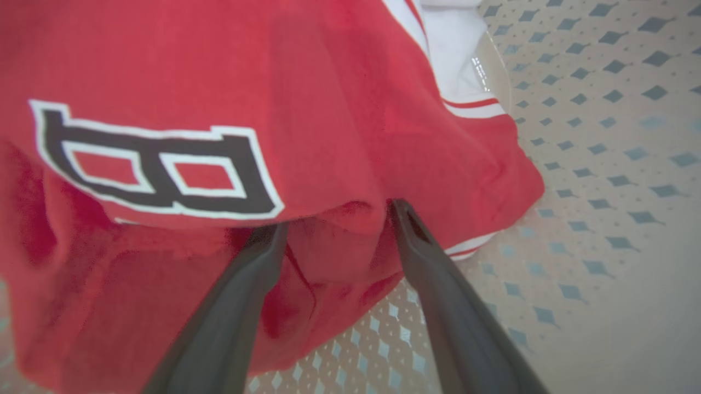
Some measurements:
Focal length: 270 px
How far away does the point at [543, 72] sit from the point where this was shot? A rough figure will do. In camera coordinates, the point at [543, 72] has a depth of 13 cm.
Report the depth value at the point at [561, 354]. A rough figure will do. The camera is separated from the point at [561, 354] by 8 cm.
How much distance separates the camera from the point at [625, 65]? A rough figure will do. Measured from the camera, the point at [625, 65] is 10 cm away.
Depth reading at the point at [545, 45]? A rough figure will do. The distance from the camera to the point at [545, 45] comes out to 13 cm.
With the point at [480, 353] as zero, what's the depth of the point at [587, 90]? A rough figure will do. The distance from the camera to the point at [587, 90] exceeds that to the point at [480, 353] by 6 cm.
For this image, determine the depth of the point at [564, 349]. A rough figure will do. The point at [564, 349] is at a depth of 8 cm.
